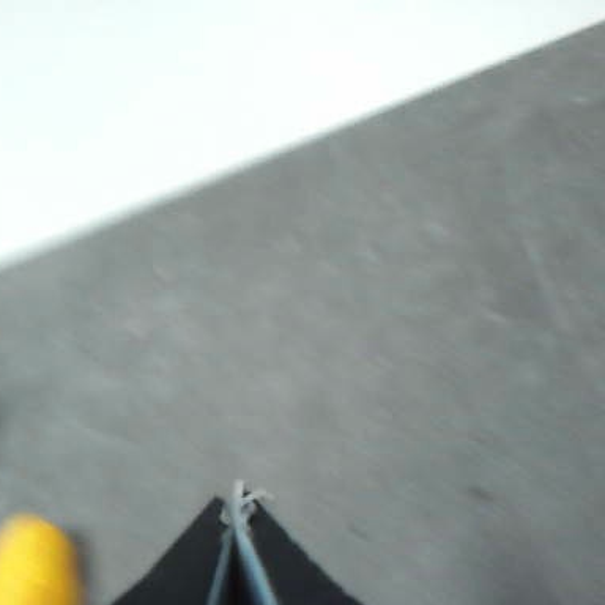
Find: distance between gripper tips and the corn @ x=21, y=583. The separation between the fingertips and the corn @ x=21, y=583 measures 8.7 inches.
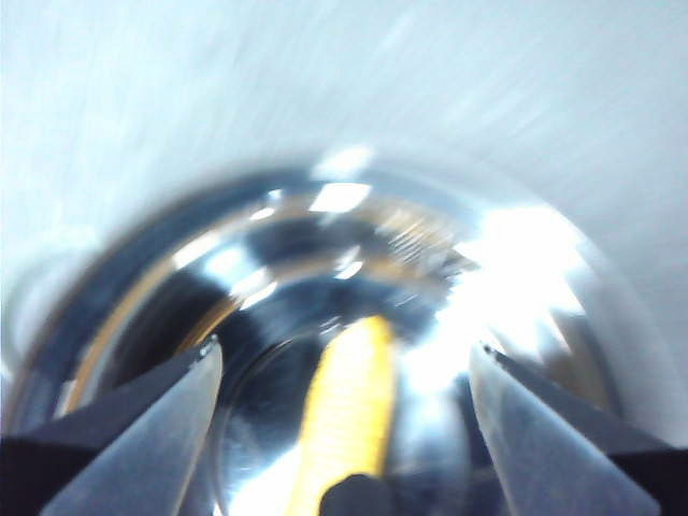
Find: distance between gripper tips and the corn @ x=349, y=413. The separation between the fingertips and the corn @ x=349, y=413 measures 5.5 inches.
